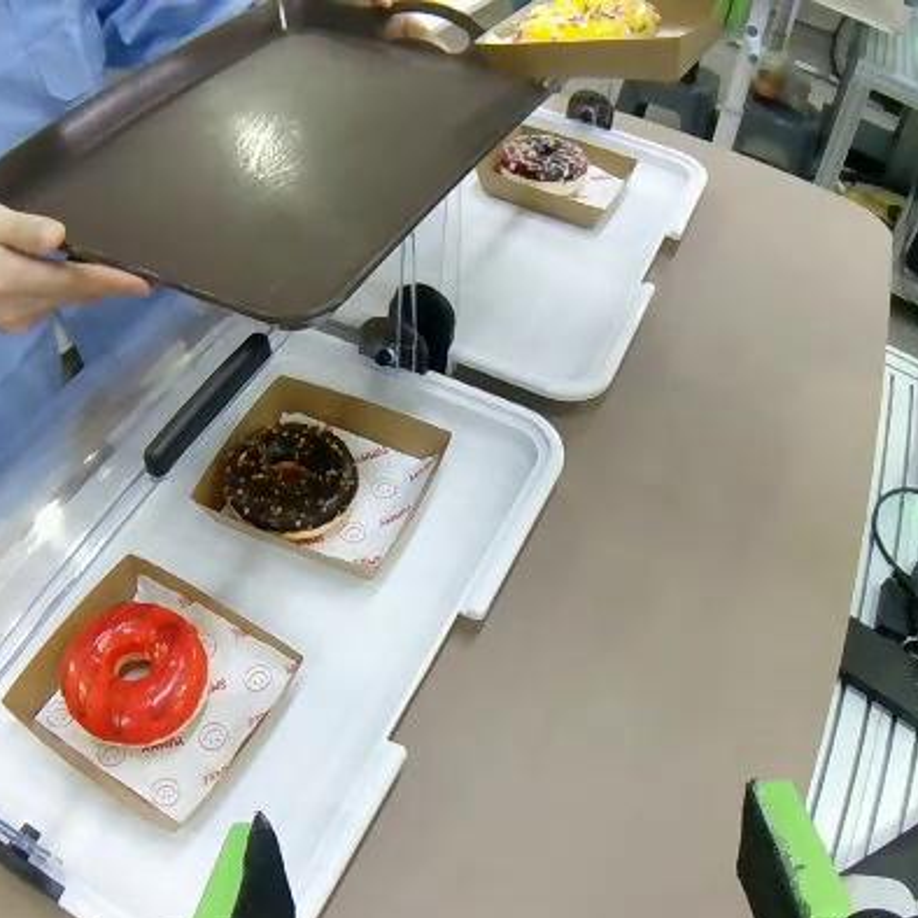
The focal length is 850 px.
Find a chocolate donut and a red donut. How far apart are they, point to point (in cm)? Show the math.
Chocolate donut: at (290, 476), depth ≈ 57.2 cm
Red donut: at (129, 709), depth ≈ 46.5 cm
Difference across the image ≈ 16.5 cm
Depth difference = 57.2 - 46.5 = 10.7 cm
Straight-line distance = √(difference across the image² + depth difference²) = √(16.5² + 10.7²) = 19.7 cm
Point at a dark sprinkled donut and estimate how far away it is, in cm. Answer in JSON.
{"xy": [539, 157], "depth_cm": 80.7}
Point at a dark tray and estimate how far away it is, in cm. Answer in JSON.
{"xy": [248, 173], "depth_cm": 45.2}
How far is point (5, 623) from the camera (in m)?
0.346
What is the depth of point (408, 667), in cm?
52.7
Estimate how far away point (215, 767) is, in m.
0.482
